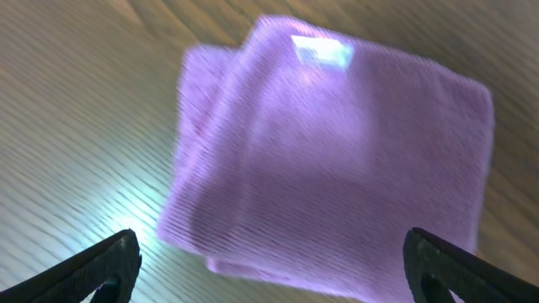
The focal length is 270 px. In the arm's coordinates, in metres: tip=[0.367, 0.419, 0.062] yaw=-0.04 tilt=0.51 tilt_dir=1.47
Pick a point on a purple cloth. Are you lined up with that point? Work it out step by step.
Purple cloth: at (332, 158)
Going straight down, the gripper lands at: (263, 223)
Error right in the picture ≈ 0.040 m
Error up in the picture ≈ 0.036 m
Picture right, in the arm's axes = (cos(yaw), sin(yaw)) = (cos(-0.04), sin(-0.04)) = (0.999, -0.040)
Picture up, in the arm's axes = (-sin(yaw), cos(yaw)) = (0.040, 0.999)
Move = error right × picture right + error up × picture up = 0.040 × (0.999, -0.040) + 0.036 × (0.040, 0.999) = (0.041, 0.034) m
Goal = tip + move = (0.367, 0.419) + (0.041, 0.034) = (0.408, 0.453) m
Length of the move = √(0.041² + 0.034²) = 0.053 m
Lined up (within 0.02 m)? 0.053 ≥ 0.02, so no
